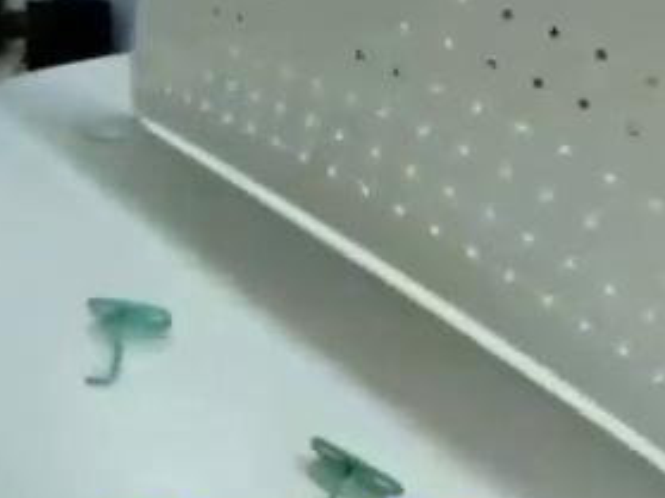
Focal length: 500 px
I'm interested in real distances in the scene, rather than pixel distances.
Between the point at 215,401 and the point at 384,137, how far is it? Estimated: 17.3 centimeters.
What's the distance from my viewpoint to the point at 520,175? That's 24.4 centimeters.
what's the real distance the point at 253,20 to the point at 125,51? Just about 228.1 centimeters.
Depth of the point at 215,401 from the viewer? Roughly 22.0 centimeters from the viewpoint.
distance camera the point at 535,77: About 22.1 centimeters from the camera.
